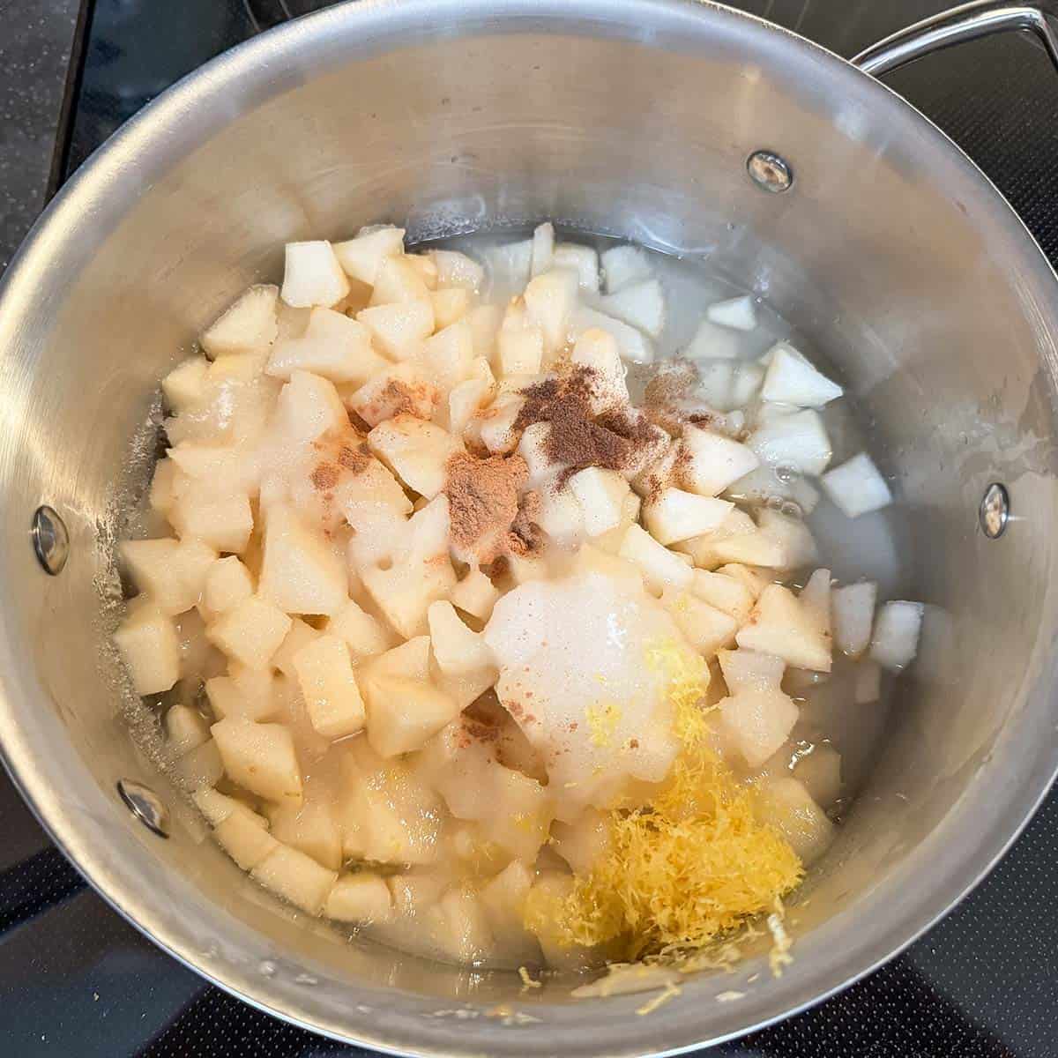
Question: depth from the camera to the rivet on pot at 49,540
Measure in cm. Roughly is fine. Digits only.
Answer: 25

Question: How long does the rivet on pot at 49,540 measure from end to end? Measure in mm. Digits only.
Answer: 13

